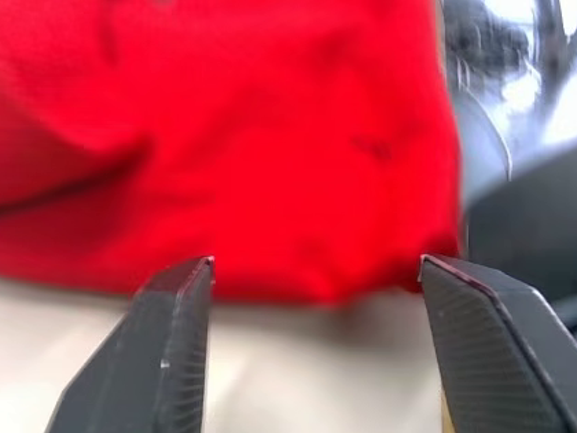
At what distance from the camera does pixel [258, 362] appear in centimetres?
approx. 13.2 centimeters
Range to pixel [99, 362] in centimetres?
approx. 6.6 centimeters
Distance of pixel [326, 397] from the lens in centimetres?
approx. 12.5 centimeters
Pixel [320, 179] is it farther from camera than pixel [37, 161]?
yes
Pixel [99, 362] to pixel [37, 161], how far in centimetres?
approx. 7.8 centimeters
